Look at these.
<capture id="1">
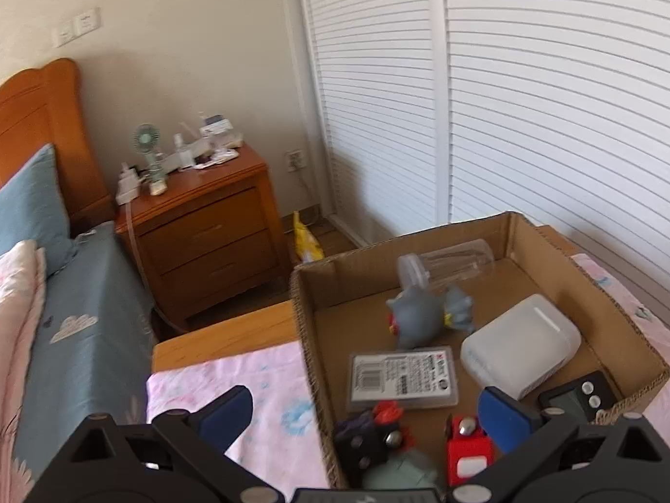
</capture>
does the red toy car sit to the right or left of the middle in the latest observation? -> right
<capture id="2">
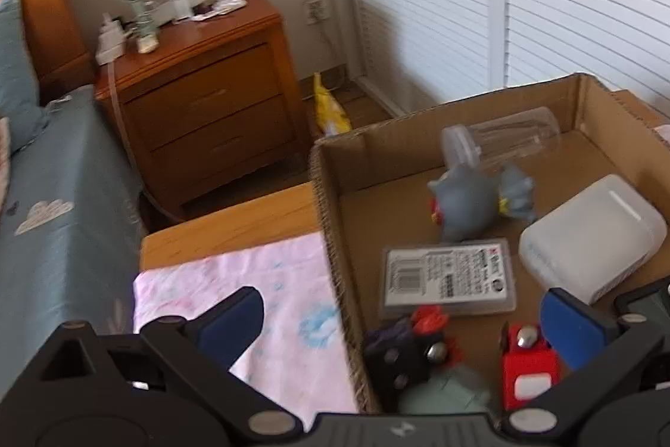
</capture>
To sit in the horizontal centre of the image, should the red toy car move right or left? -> left
